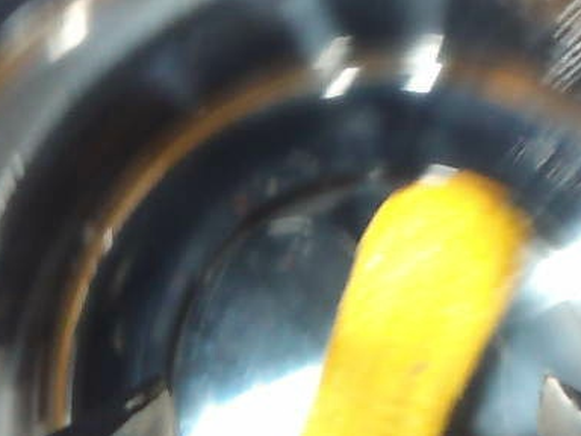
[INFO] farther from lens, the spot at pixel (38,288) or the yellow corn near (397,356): the spot at pixel (38,288)
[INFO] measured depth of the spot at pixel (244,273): 21.0 centimetres
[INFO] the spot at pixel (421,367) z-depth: 15.1 centimetres
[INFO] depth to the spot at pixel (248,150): 20.5 centimetres
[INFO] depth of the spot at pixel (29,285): 19.8 centimetres
